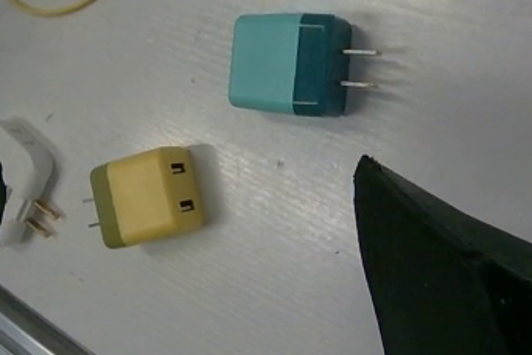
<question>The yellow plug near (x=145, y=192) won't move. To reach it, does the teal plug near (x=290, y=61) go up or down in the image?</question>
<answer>down</answer>
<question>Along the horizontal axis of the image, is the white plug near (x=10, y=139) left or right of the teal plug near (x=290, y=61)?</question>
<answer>left</answer>
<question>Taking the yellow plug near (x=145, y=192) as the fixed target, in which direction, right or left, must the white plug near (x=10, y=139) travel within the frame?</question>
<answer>right</answer>
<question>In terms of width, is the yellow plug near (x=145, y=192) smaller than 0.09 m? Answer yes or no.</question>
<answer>yes</answer>
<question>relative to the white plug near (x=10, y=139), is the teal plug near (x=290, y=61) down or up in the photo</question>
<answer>up</answer>
